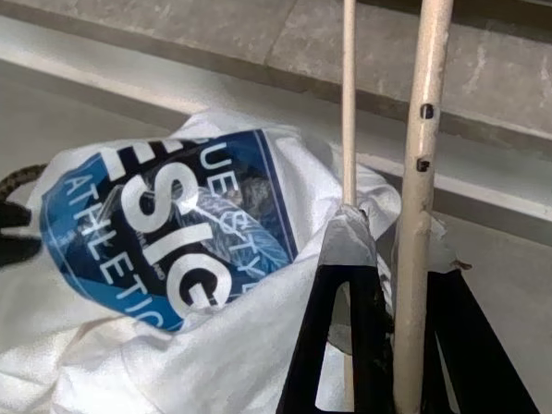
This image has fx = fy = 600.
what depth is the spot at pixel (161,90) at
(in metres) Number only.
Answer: 0.859
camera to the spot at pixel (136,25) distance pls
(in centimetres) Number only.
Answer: 67.4
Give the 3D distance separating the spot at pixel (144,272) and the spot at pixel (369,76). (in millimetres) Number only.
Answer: 309
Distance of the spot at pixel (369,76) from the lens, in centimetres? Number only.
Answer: 56.8
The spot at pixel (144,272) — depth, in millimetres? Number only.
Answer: 363
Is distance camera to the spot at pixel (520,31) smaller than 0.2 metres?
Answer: nope
